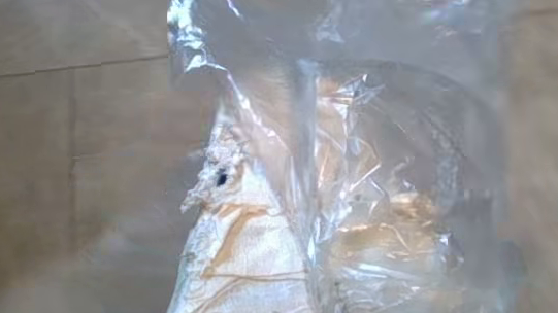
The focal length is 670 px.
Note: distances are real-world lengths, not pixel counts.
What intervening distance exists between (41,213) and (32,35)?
238mm

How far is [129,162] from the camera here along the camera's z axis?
0.752m

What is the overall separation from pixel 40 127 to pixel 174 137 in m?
0.163

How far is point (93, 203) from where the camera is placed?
2.410 ft

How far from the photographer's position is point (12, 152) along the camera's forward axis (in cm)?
75.6

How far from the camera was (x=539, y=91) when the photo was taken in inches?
31.08

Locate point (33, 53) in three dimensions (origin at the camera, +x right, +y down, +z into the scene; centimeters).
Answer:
(-31.0, -13.0, 80.5)

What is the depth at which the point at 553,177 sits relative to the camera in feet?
2.464

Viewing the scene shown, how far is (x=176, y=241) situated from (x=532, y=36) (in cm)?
49.2

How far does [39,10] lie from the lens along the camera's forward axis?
826mm

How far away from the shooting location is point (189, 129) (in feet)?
2.515

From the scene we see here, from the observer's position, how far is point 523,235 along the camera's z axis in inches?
28.63

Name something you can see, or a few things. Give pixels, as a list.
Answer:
- trash bag [357,71]

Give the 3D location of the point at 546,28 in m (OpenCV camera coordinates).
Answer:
(0.323, -0.157, 0.819)

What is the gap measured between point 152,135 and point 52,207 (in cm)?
14.0
